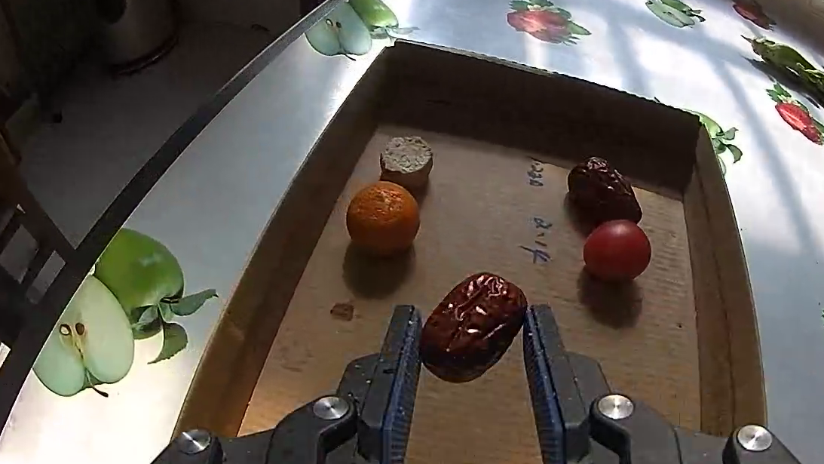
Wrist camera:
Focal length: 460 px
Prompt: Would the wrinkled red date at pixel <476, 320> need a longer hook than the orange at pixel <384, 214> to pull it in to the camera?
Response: No.

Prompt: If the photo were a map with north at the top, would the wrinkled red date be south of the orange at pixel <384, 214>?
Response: Yes.

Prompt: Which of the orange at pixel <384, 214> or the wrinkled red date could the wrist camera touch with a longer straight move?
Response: The orange.

